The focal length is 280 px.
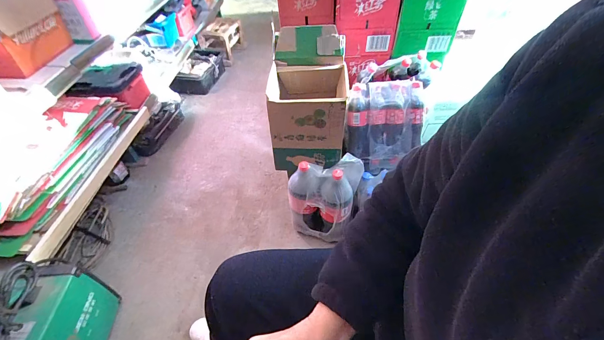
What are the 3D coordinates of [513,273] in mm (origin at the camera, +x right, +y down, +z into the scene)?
(127, 62, 168)

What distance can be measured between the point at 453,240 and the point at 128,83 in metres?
1.35

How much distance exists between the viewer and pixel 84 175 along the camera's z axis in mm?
957

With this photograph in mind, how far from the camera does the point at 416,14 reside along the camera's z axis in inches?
37.09

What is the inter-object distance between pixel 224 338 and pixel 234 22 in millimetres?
1743

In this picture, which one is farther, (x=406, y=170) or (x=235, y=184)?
(x=235, y=184)

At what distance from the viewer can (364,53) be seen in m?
1.03

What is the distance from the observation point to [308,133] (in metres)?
0.84

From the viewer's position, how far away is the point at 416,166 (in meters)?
0.31

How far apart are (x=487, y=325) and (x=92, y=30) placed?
142.6cm

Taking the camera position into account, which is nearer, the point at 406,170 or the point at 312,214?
the point at 406,170

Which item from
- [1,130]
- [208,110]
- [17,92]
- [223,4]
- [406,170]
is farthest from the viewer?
[223,4]

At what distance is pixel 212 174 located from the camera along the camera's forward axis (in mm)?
1276

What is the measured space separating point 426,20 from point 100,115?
1.20 meters

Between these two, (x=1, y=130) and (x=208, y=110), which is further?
(x=208, y=110)

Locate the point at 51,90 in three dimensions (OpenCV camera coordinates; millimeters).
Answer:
(-786, -249, 884)

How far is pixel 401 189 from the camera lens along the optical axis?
0.33m

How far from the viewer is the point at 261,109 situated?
1.59 m

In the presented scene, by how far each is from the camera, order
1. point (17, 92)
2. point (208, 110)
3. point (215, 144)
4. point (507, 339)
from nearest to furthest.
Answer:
point (507, 339) → point (17, 92) → point (215, 144) → point (208, 110)

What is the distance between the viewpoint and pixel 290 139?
0.86 meters

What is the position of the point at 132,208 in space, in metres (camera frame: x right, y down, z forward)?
(-0.699, 0.157, 1.161)

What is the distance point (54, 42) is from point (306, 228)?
3.609 ft

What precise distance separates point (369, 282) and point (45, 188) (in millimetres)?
979
